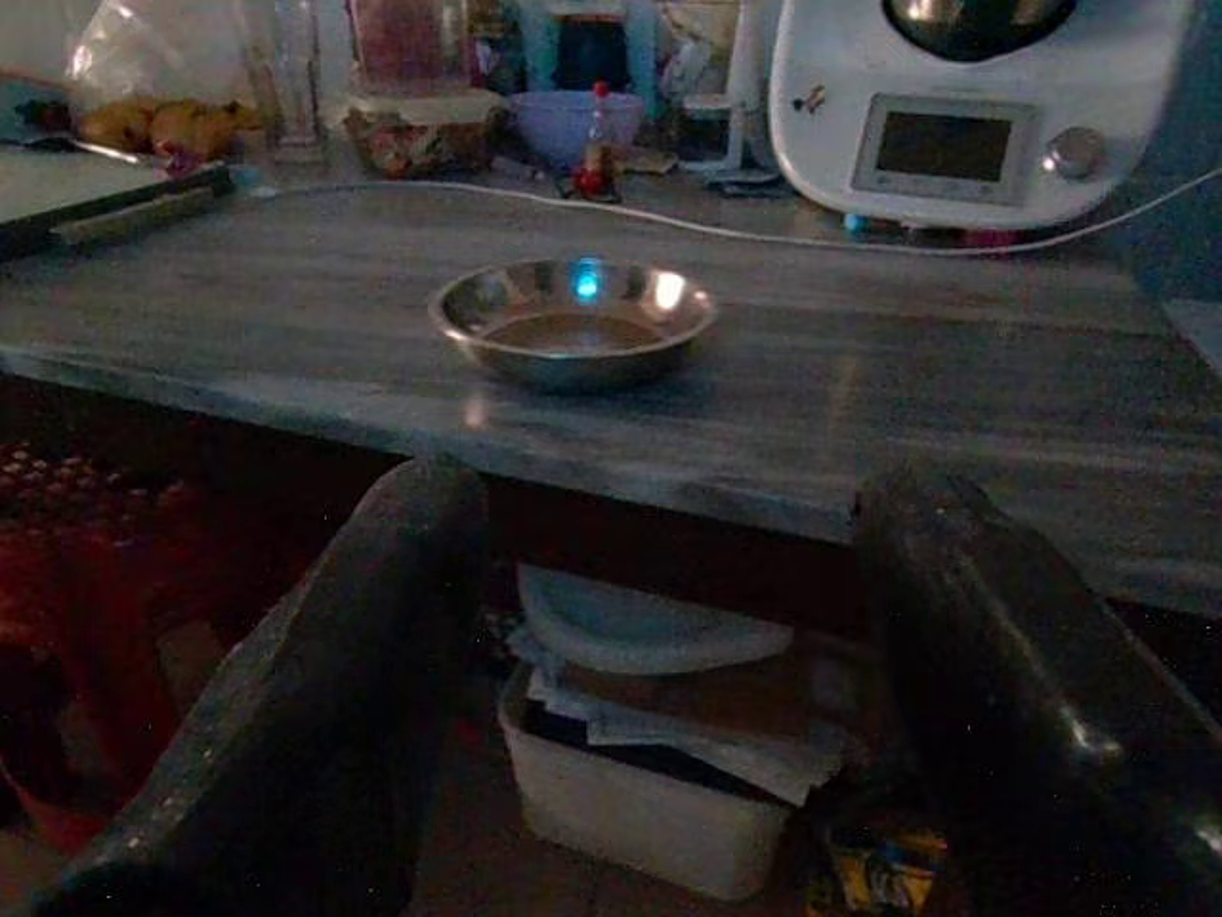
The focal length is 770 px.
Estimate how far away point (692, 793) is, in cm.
71.6
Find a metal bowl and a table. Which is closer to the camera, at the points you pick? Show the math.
Metal bowl: at (573, 323), depth: about 40.1 cm
Table: at (995, 411), depth: about 34.6 cm
Depths: 34.6 < 40.1
Answer: table
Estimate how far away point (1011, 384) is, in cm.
37.1
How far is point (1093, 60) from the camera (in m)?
0.547
